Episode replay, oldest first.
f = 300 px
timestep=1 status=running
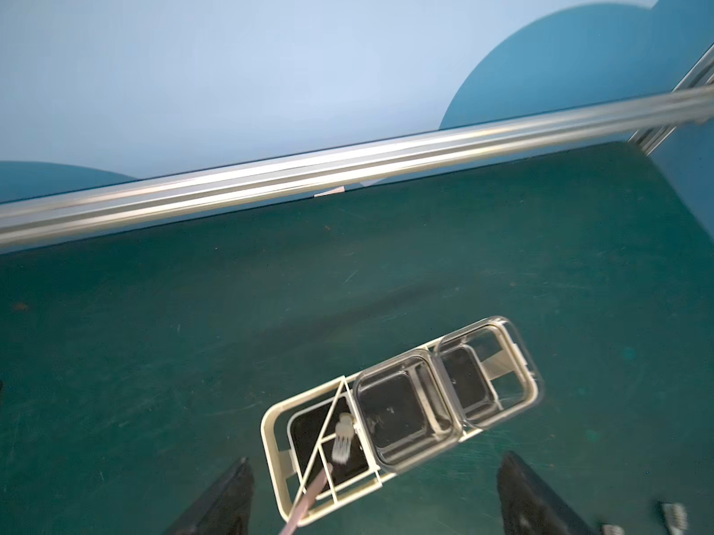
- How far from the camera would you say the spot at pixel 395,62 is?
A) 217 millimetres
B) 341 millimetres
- B
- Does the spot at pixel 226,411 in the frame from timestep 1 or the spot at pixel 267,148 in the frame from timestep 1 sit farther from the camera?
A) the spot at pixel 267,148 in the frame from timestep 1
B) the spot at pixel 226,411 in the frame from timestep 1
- A
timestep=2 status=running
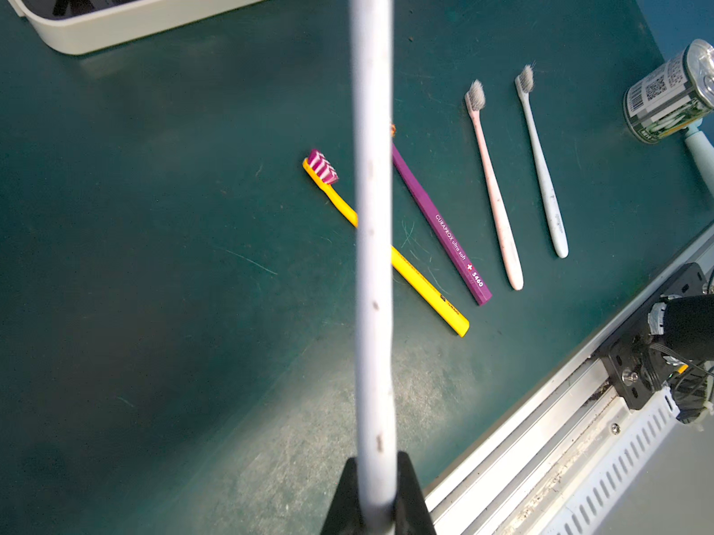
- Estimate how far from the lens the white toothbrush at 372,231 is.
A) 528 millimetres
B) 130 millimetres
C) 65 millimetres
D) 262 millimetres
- C
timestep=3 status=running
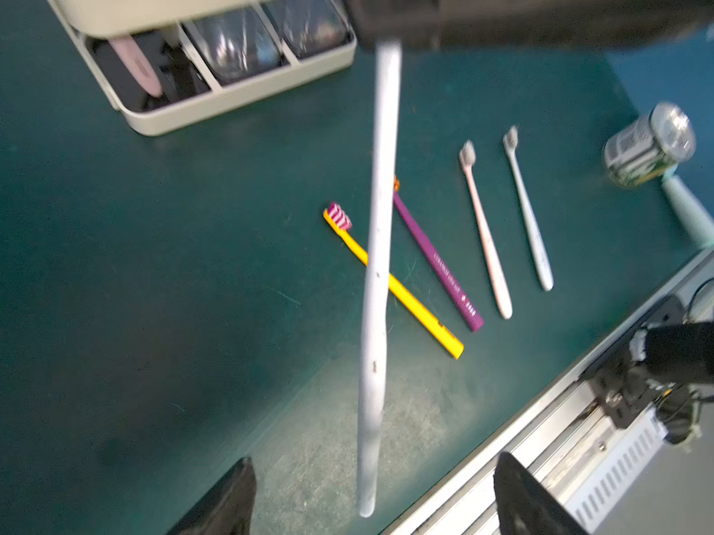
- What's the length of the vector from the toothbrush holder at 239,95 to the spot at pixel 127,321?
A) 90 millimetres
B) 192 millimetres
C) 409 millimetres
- B
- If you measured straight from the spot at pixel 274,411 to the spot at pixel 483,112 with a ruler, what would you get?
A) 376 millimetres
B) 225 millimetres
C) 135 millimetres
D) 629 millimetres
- A
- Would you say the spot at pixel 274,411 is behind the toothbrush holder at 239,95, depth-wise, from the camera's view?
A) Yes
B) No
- B
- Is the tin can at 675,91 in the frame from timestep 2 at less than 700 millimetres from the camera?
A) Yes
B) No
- A
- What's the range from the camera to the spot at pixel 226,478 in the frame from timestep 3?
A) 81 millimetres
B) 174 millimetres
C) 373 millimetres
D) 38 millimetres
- A
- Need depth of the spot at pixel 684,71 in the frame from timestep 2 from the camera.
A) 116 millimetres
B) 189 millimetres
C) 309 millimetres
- C
